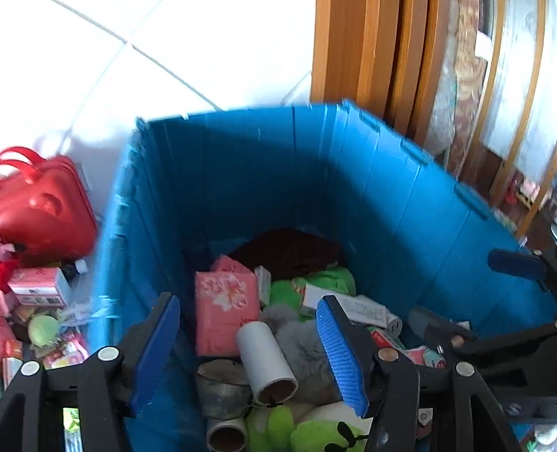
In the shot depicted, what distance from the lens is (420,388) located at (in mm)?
64

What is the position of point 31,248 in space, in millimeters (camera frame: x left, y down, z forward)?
(484, 45, 395)

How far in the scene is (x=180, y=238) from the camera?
53.5cm

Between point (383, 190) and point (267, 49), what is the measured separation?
0.45 meters

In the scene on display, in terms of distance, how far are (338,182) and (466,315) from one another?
1.159 feet

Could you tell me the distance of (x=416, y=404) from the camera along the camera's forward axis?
58 millimetres

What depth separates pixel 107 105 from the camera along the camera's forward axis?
490mm

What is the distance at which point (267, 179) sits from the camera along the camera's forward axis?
556mm

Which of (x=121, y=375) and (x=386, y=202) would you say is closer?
(x=121, y=375)

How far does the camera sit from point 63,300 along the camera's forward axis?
41.2 centimetres

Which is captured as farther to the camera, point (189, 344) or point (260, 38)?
point (260, 38)

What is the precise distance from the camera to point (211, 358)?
330mm

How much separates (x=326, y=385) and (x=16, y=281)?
0.56 metres

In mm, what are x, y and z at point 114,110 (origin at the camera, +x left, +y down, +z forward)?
(356, -259, 506)

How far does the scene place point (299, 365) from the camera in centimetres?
26.4

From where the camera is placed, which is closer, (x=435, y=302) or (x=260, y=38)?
(x=435, y=302)

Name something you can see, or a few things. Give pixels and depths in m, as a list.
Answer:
- grey plush (304, 352): 0.275 m
- red bag (32, 206): 0.377 m
- blue bin (246, 174): 0.535 m
- pink tissue pack (227, 311): 0.347 m
- white floor tiles (64, 55): 0.367 m

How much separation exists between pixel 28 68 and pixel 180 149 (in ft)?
1.33
